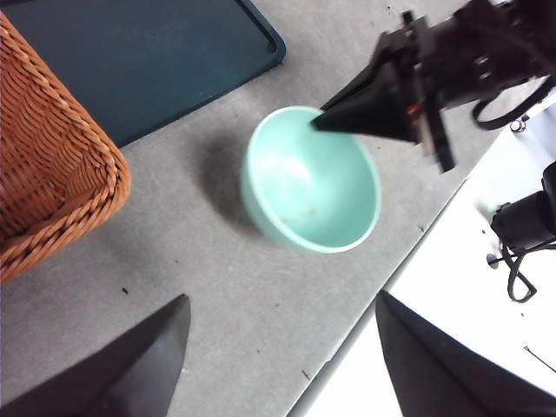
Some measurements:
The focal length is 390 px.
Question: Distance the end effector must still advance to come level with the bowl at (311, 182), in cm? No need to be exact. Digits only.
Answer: 26

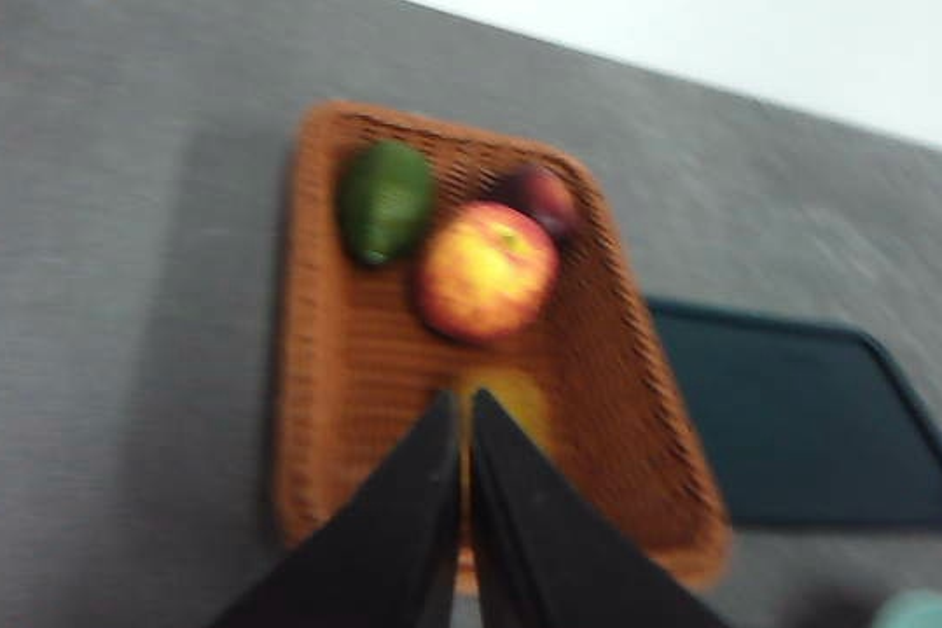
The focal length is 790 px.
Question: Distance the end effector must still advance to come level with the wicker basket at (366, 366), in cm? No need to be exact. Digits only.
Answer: 25

